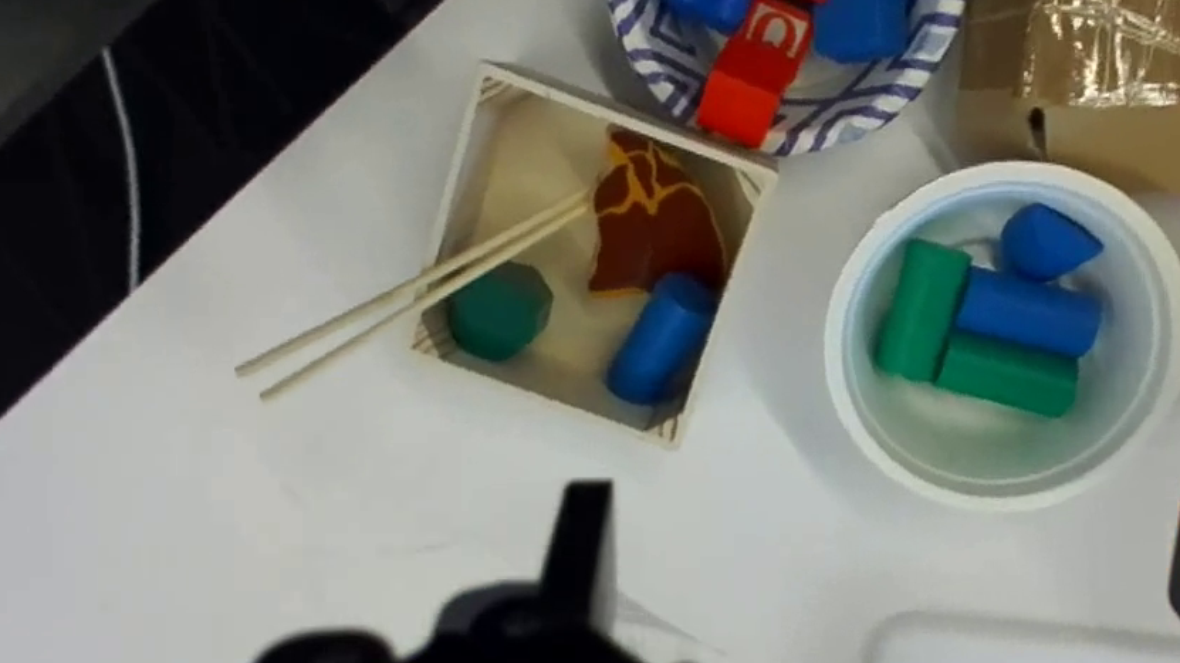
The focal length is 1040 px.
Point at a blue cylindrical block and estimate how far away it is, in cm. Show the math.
Pixel: (660, 337)
Edges: (626, 402), (698, 282)
Size in the image = sqrt((698 - 626)**2 + (402 - 282)**2) = 140 px
True size ~ 6.8 cm
Depth = focal length * true size / size in the image = 1040 * 6.8 / 140 = 50.5 cm
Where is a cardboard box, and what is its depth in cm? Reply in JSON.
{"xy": [1143, 127], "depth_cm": 43.2}
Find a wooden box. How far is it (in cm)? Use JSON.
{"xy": [531, 148], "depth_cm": 49.5}
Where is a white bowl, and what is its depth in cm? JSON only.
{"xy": [1008, 500], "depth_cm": 47.0}
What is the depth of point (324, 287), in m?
0.52
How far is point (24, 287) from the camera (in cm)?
118.4
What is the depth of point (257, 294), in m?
0.52
